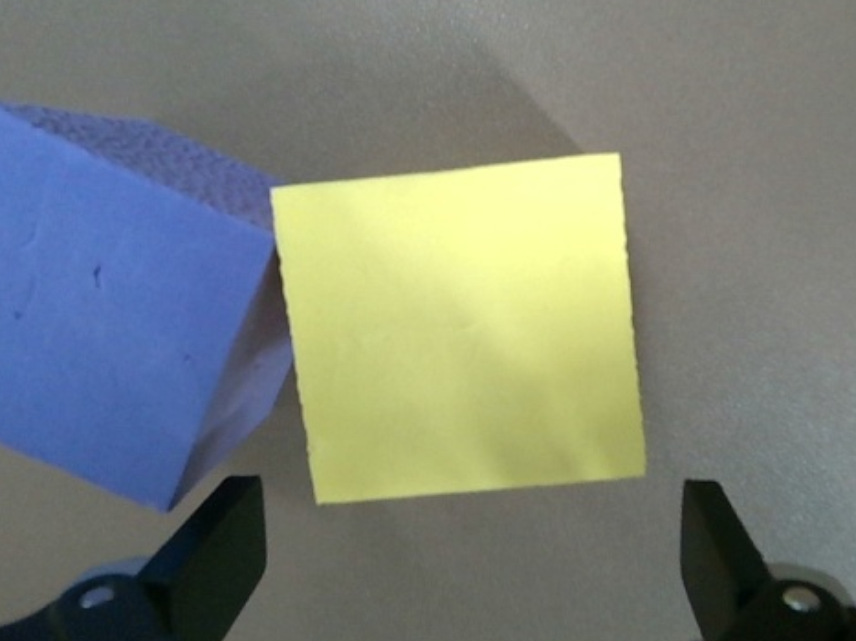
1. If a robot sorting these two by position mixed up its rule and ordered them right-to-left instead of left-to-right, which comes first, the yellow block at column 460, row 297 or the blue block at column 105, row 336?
The yellow block.
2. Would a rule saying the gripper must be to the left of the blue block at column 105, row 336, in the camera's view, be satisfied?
No.
